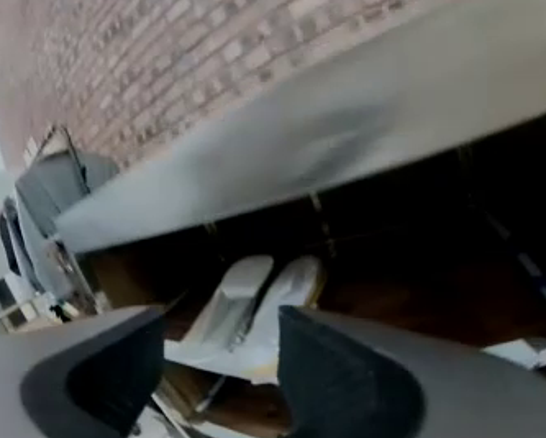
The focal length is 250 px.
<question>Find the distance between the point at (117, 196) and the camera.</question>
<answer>Roughly 9.8 inches.</answer>
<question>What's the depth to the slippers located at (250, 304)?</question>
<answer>Roughly 17.9 inches.</answer>
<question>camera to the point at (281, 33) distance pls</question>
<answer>Roughly 21.5 inches.</answer>
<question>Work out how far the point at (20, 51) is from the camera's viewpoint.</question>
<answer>Roughly 38.7 inches.</answer>
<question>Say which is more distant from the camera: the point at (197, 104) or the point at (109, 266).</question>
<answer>The point at (197, 104).</answer>
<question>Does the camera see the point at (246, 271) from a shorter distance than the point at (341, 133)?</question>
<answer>No.</answer>
